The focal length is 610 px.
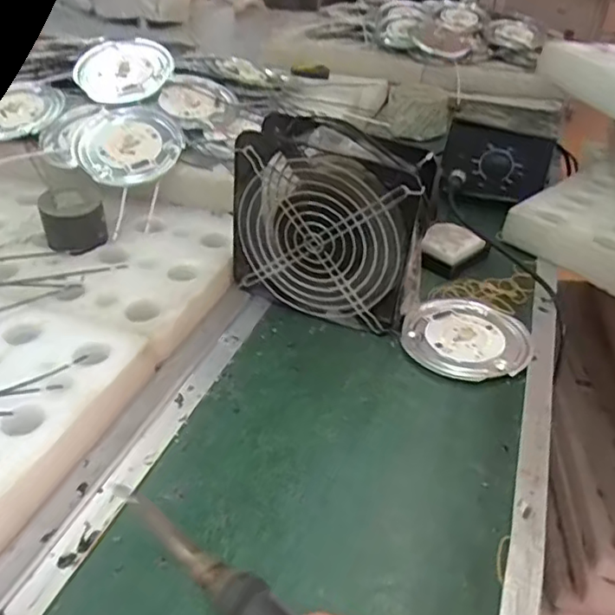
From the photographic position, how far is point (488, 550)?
13.84 inches

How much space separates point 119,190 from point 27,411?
278mm

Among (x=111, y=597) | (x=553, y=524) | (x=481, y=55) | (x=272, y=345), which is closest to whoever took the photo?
(x=111, y=597)

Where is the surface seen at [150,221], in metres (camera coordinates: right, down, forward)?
(-0.152, -0.083, 0.586)

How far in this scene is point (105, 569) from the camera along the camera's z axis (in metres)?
0.333

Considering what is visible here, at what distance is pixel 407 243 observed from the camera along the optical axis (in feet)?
1.546

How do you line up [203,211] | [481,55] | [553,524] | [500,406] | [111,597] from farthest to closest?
[481,55]
[553,524]
[203,211]
[500,406]
[111,597]

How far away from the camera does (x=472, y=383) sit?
46.7 centimetres

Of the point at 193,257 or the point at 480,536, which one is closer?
the point at 480,536

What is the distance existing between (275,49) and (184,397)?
0.796 m

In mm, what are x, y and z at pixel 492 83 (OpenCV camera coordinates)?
(312, -377, 1025)

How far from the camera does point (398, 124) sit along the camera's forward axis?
2.892 feet

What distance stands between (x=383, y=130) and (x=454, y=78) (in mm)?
307

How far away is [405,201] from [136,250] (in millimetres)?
253

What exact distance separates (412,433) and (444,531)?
80mm

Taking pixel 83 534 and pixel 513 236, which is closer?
pixel 83 534

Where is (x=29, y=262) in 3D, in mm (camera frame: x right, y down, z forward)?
(-241, -39, 527)

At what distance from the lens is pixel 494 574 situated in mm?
339

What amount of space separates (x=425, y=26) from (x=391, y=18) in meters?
0.080

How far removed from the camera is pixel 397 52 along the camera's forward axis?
42.05 inches

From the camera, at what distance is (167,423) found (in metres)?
0.425

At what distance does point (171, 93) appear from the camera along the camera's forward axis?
677mm

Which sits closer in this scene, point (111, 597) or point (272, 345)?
point (111, 597)
